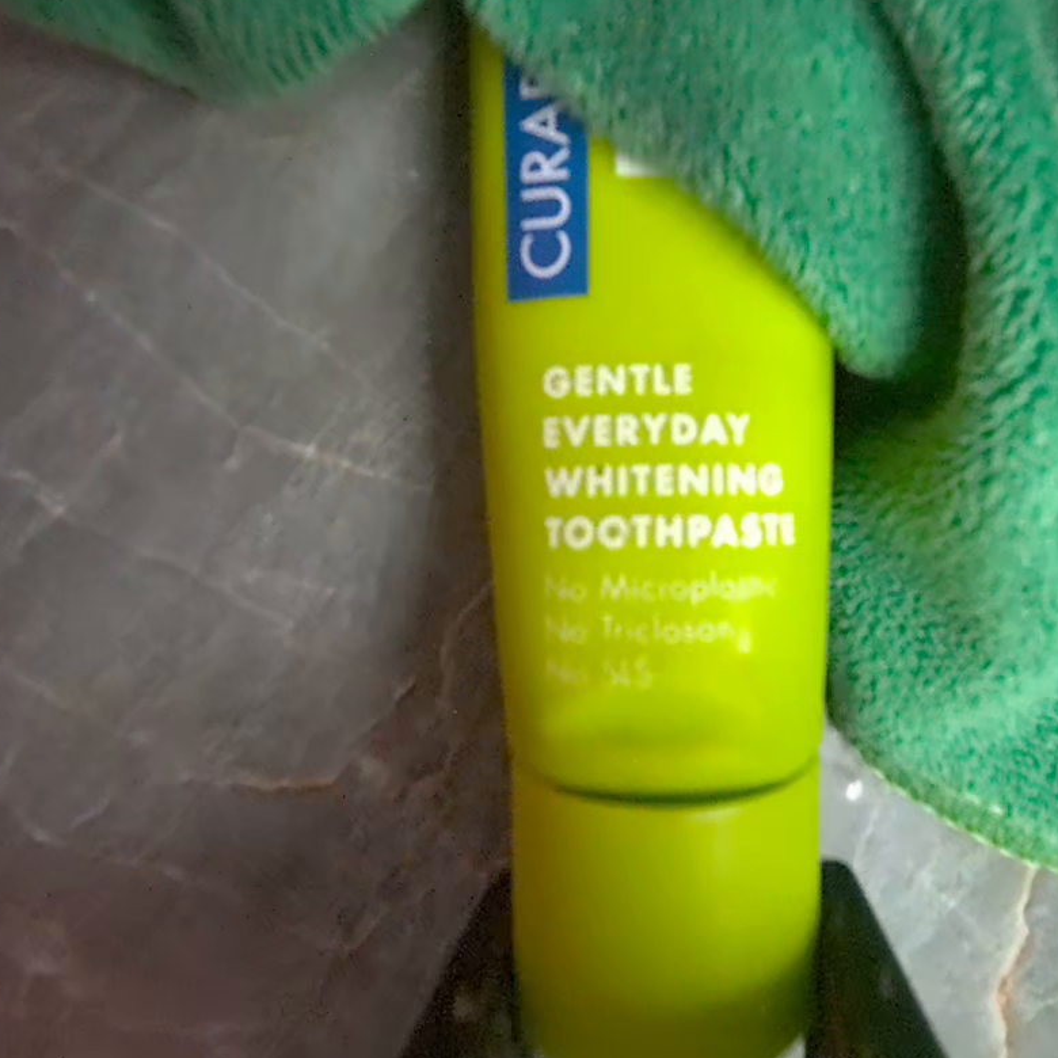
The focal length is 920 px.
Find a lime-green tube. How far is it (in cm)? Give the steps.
Position in the image: (651, 356)
Edge pixels: (493, 564), (826, 555)
Apparent size = sqrt((826 - 493)^2 + (564 - 555)^2) = 333 px
Actual size: about 3.0 cm
Depth = focal length * actual size / apparent size = 920 * 3.0 / 333 = 8.3 cm
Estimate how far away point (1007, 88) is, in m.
0.077
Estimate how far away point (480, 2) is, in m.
0.080
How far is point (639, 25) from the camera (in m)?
0.077
